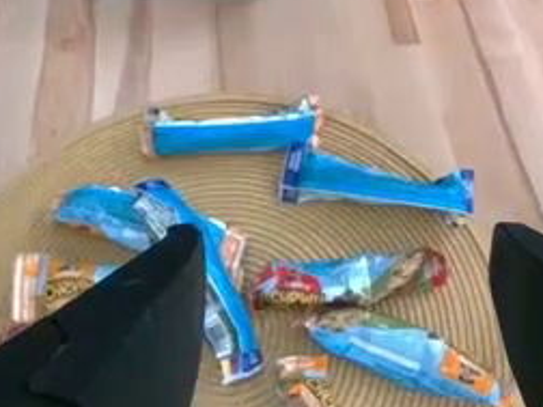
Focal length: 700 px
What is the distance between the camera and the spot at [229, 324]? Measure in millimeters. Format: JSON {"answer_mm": 405}
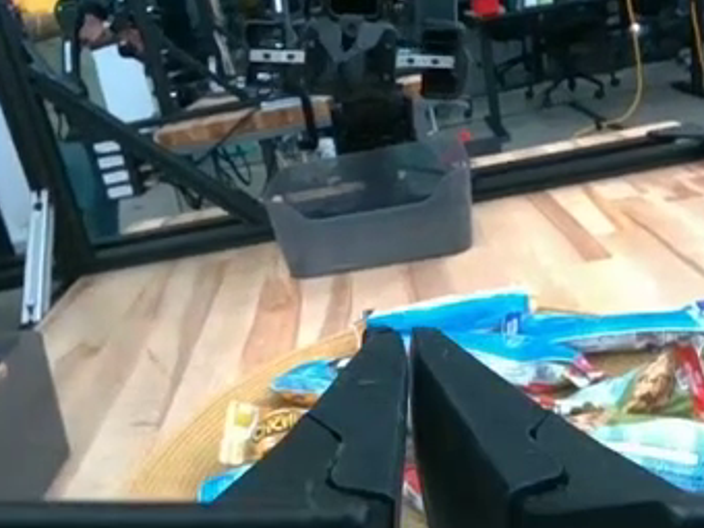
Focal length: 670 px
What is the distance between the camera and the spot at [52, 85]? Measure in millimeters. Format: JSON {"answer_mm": 693}
